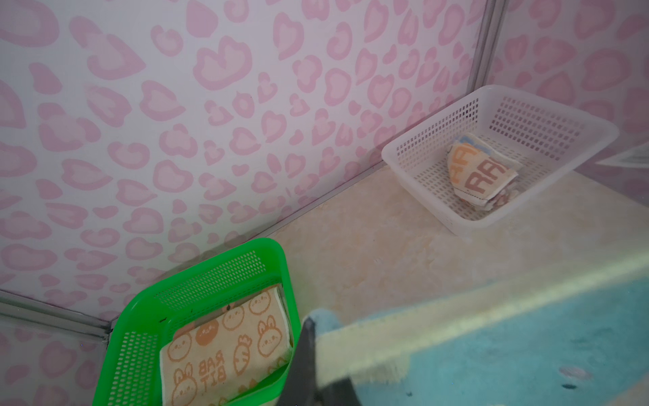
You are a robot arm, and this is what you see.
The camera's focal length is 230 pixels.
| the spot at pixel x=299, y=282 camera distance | 51.3 centimetres |
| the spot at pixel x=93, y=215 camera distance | 44.0 centimetres |
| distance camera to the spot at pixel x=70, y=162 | 37.8 centimetres |
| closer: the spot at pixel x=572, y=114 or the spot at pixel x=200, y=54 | the spot at pixel x=200, y=54 |
